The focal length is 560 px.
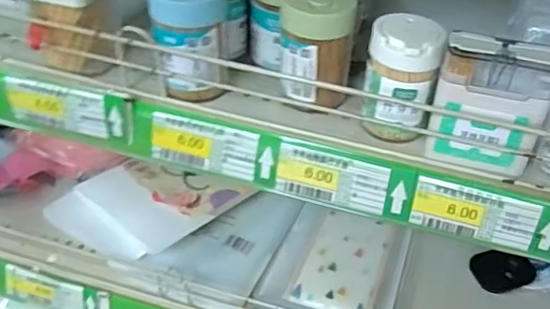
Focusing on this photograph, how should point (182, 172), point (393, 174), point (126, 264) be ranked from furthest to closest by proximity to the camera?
point (182, 172), point (126, 264), point (393, 174)

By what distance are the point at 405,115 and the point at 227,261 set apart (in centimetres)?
30.5

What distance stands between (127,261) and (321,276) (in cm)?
19.7

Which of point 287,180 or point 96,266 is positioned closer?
point 287,180

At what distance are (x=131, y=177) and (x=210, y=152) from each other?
27.3 centimetres

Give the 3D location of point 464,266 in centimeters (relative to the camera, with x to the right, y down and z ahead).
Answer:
(21.3, 12.5, 60.8)

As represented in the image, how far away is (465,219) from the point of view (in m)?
0.36

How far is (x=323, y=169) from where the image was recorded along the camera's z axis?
0.38m

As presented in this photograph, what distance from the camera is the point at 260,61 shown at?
441 millimetres

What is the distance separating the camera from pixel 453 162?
14.18 inches

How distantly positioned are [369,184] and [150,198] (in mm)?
321

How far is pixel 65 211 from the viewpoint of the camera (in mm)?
646

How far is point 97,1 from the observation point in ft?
1.34

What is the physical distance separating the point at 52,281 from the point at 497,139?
0.48 meters

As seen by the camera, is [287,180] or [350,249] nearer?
[287,180]

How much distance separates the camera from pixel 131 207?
61.5 centimetres

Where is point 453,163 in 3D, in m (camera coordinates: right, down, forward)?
(0.119, 0.006, 0.360)

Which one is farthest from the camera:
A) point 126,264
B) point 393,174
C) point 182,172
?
point 182,172

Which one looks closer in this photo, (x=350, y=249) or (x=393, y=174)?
(x=393, y=174)

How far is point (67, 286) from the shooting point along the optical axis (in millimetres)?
592

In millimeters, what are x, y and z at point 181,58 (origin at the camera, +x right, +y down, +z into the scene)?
(-62, -65, 390)

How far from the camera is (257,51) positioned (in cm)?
43.9

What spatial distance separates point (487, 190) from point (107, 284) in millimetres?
413
